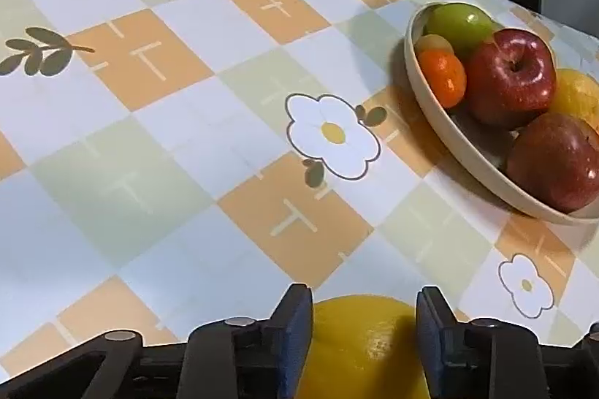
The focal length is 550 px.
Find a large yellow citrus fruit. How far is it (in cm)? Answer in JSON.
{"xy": [359, 397], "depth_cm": 14.3}
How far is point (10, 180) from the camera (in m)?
0.174
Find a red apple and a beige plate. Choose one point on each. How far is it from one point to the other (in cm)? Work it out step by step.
Red apple: at (510, 66), depth ≈ 32.8 cm
Beige plate: at (456, 136), depth ≈ 30.2 cm
Offset across the image ≈ 6.0 cm
Depth offset = 32.8 - 30.2 = 2.6 cm
Total distance = sqrt(offset across the image^2 + depth offset^2) = sqrt(6.0^2 + 2.6^2) = 6.5 cm
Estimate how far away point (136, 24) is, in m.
0.255
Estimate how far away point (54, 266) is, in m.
0.167
